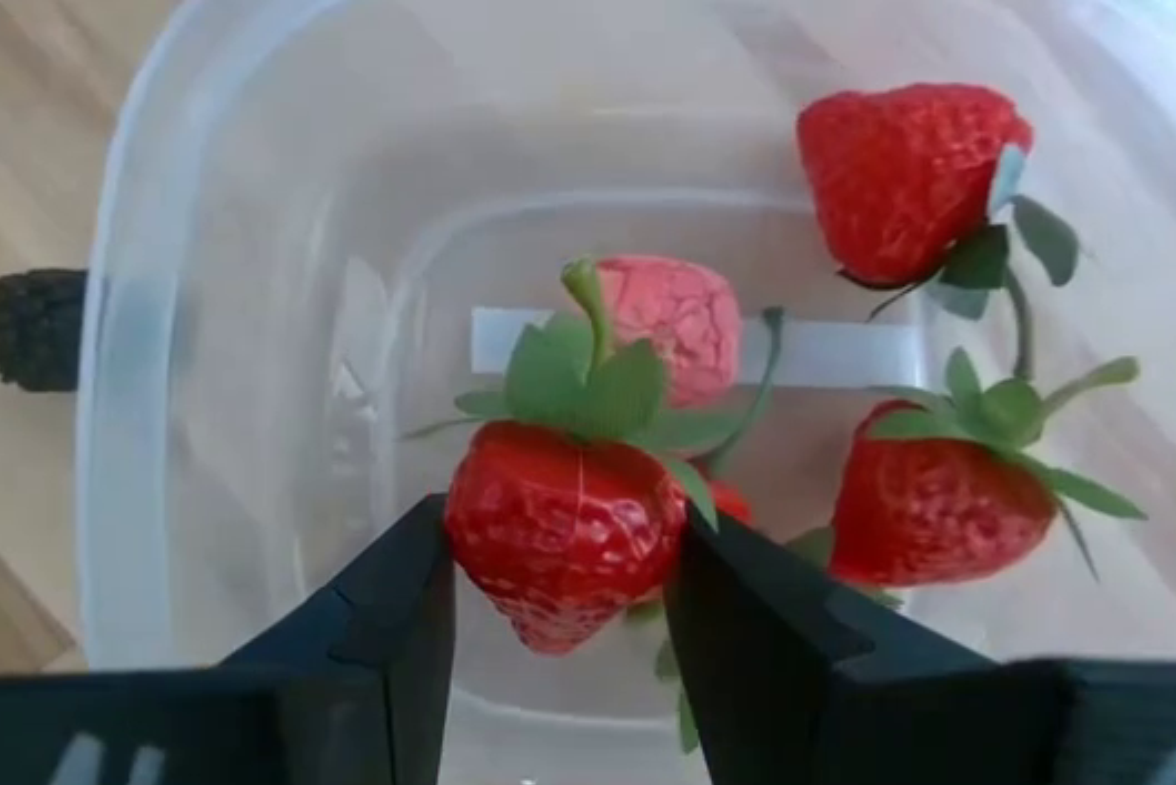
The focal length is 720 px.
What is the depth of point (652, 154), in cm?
13.7
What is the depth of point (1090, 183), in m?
0.135
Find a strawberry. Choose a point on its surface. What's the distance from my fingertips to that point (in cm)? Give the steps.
Where the fingertips would meet: at (567, 529), depth ≈ 10.9 cm
Strawberry: at (901, 145), depth ≈ 10.9 cm
Ahead = object depth - fingertip depth = 10.9 - 10.9 = 0.0 cm
Right of the fingertips ≈ 5.1 cm
Down from the fingertips ≈ -5.8 cm
Straight-line distance = √(ahead² + right² + down²) = √(0.0² + 5.1² + (-5.8)²) = 7.7 cm
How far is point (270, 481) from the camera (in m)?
0.142
